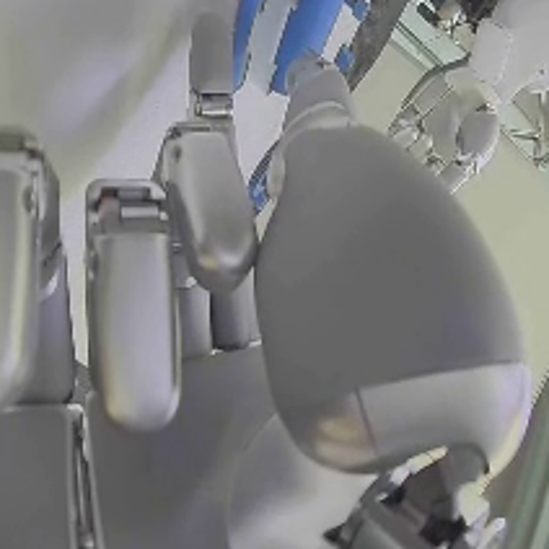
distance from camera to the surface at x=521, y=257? Maybe 110.6 cm.
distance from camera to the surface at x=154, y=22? Maybe 9.5 cm.
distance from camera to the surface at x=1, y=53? Maybe 5.9 cm.
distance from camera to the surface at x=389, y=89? Maybe 108.6 cm.
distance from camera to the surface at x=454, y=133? Maybe 34.6 cm.
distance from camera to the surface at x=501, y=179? Maybe 108.1 cm.
